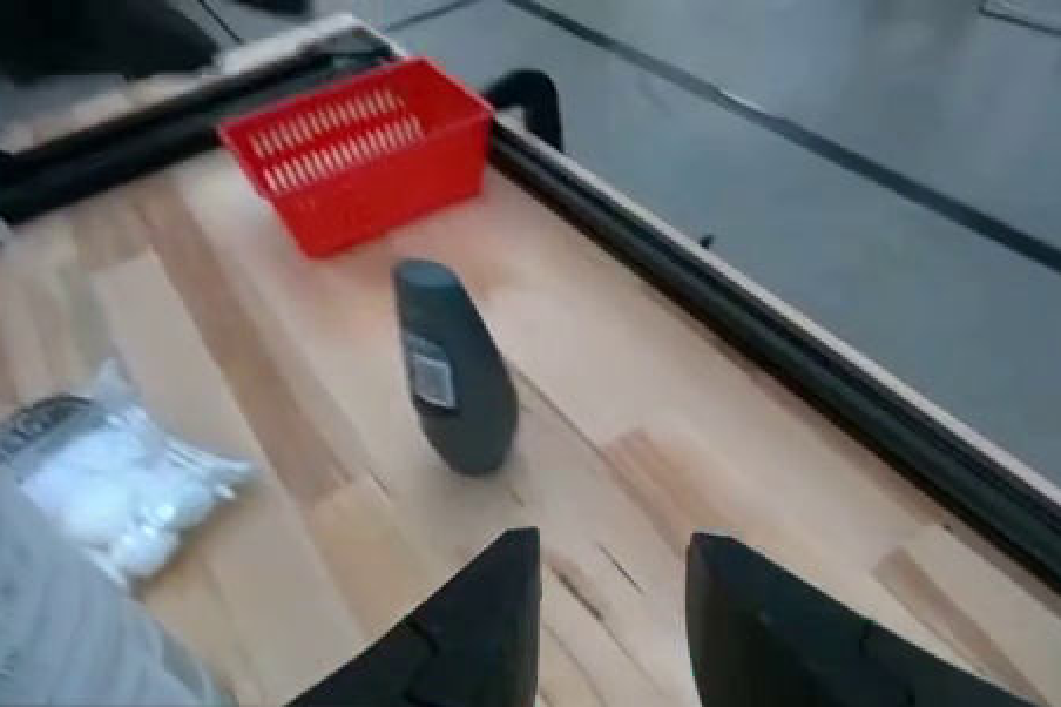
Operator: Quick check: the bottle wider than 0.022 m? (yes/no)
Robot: Yes
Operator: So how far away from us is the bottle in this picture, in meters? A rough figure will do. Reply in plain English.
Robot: From where the picture was taken, the bottle is about 0.30 m away.
